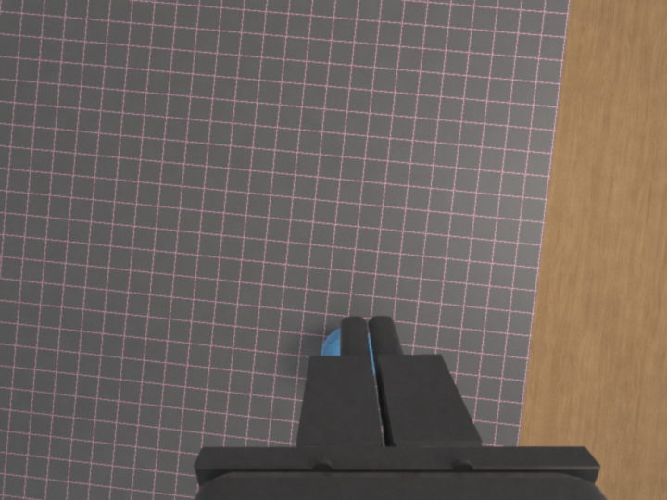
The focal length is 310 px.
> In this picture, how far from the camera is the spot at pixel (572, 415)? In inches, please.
The distance between the lens and the spot at pixel (572, 415) is 42.9 inches.
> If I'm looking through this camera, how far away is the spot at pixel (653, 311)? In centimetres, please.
The distance between the lens and the spot at pixel (653, 311) is 107.6 centimetres.
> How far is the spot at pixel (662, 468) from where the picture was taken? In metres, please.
The spot at pixel (662, 468) has a depth from the camera of 1.085 metres.
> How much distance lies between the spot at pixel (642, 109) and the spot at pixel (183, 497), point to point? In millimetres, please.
Between the spot at pixel (642, 109) and the spot at pixel (183, 497), the distance is 1624 millimetres.
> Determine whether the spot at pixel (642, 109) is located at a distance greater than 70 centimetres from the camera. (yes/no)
yes
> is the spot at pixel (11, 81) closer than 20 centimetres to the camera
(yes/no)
no
